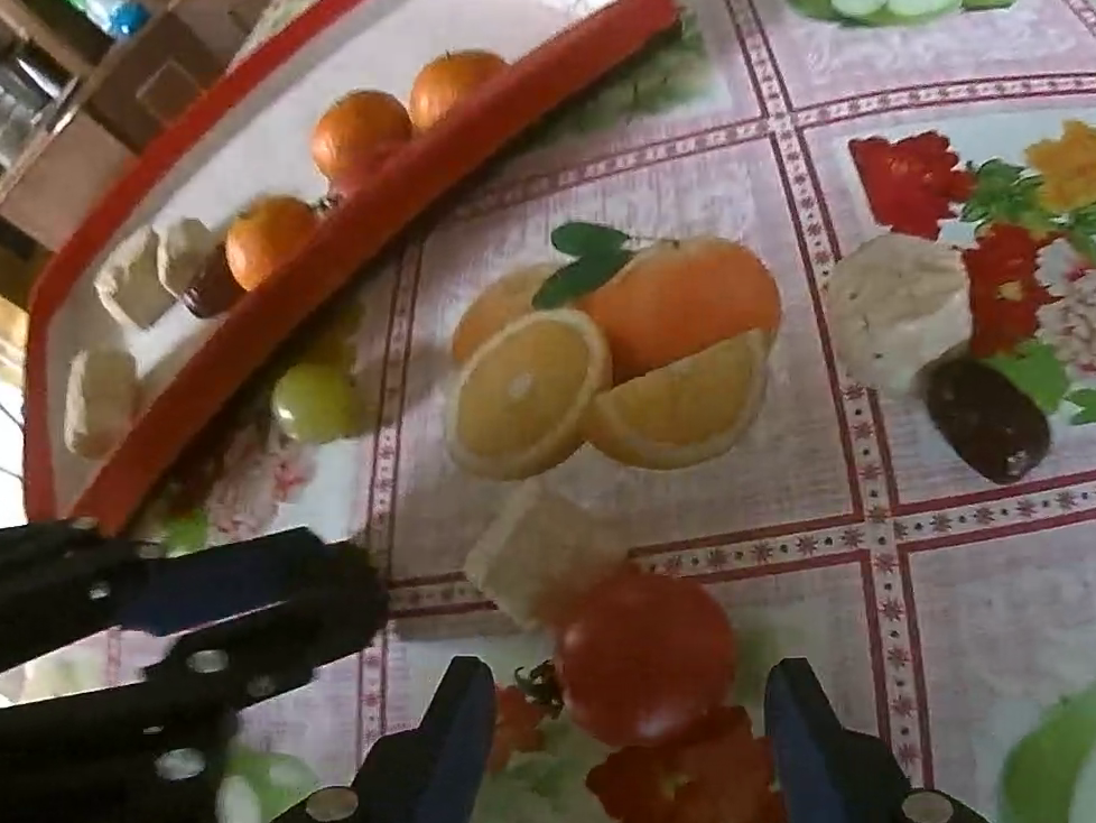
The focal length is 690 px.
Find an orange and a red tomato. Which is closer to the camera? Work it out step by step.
Orange: pixel (525, 389), depth ≈ 17.1 cm
Red tomato: pixel (642, 652), depth ≈ 11.3 cm
Compare the depths: 11.3 < 17.1
Answer: red tomato
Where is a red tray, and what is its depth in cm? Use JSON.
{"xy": [232, 150], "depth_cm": 27.6}
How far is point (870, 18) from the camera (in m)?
0.18
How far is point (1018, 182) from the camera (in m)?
0.14
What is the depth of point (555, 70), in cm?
17.8
